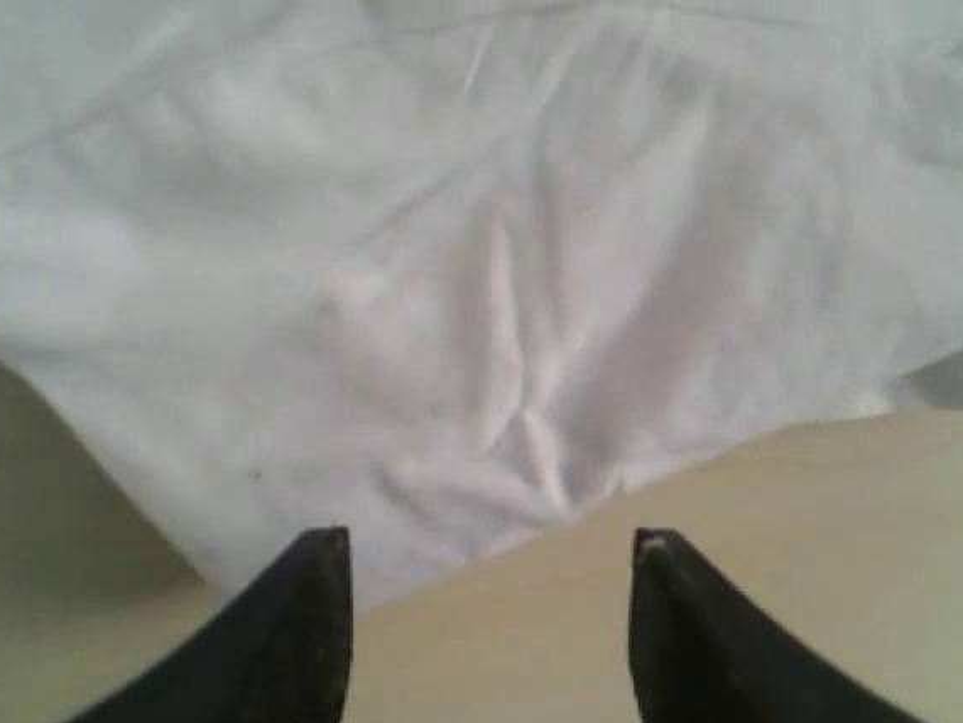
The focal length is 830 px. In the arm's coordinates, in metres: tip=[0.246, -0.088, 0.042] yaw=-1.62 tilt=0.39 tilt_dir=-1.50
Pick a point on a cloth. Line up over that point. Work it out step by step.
Cloth: pixel (426, 274)
Spot straight below the gripper: (393, 445)
Gap right in the picture ≈ 0.007 m
Gap up in the picture ≈ 0.035 m
Picture right, in the arm's axes = (cos(yaw), sin(yaw)) = (cos(-1.62), sin(-1.62)) = (-0.049, -0.999)
Picture up, in the arm's axes = (-sin(yaw), cos(yaw)) = (0.999, -0.049)
Move = gap right × picture right + gap up × picture up = 0.007 × (-0.049, -0.999) + 0.035 × (0.999, -0.049) = (0.035, -0.009) m
New position = tip + move = (0.246, -0.088) + (0.035, -0.009) = (0.281, -0.097) m
Length of the move = √(0.035² + (-0.009)²) = 0.036 m
Lined up before the move (within 0.02 m)? 0.036 ≥ 0.02, so no
